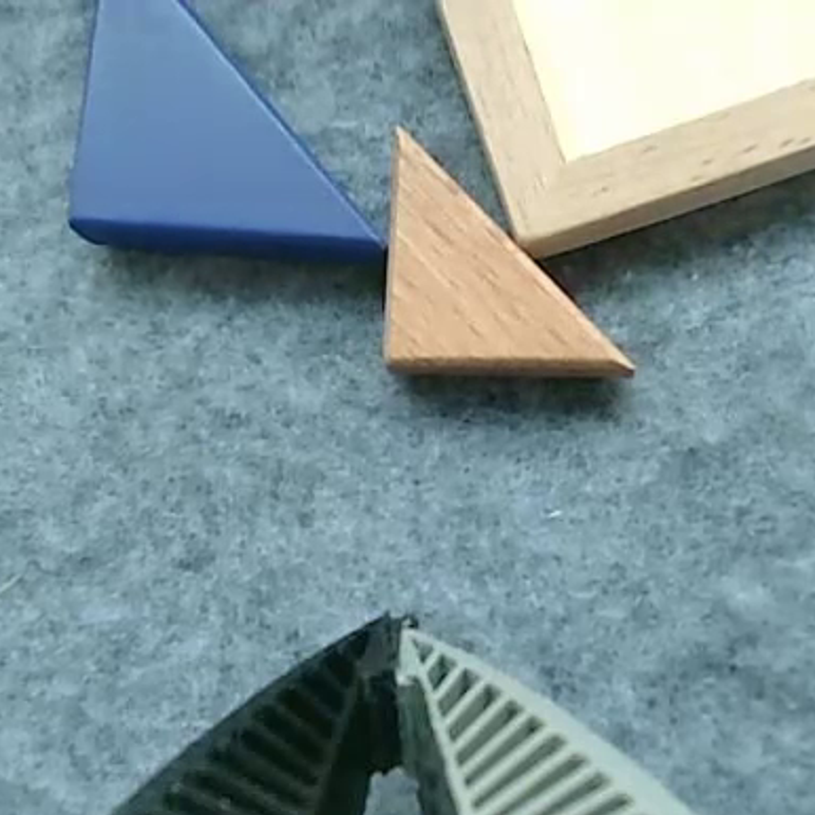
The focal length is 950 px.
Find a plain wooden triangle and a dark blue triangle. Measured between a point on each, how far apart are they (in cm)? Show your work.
Plain wooden triangle: at (476, 307), depth ≈ 13.0 cm
Dark blue triangle: at (188, 163), depth ≈ 13.7 cm
Offset in the image plane ≈ 4.6 cm
Depth offset = 13.7 − 13.0 = 0.7 cm
Distance = √(offset in the image plane² + depth offset²) = √(4.6² + 0.7²) = 4.7 cm
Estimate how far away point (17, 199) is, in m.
0.15
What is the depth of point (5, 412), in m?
0.15
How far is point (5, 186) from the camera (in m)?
0.15
